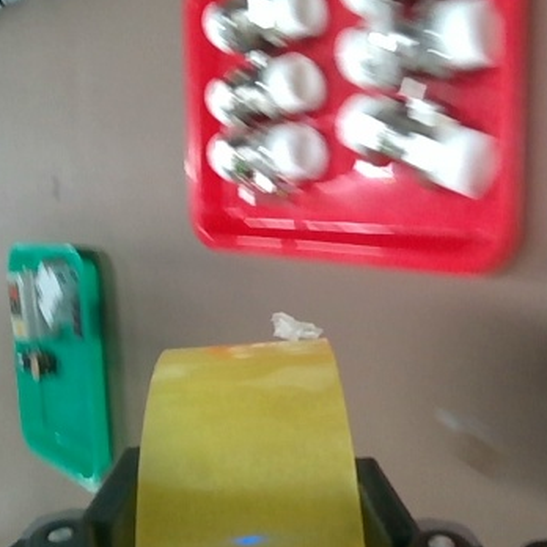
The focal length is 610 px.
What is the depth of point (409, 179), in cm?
44.1
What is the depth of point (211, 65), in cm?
56.9
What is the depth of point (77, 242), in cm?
83.6
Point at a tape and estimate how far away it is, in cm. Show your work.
Location: (250, 527)
Endpoints: (139, 488), (356, 488)
Size in the image = 356 - 139 = 217 px
True size ≈ 4.7 cm
Depth = focal length · true size / size in the image = 610 · 4.7 / 217 = 13.2 cm
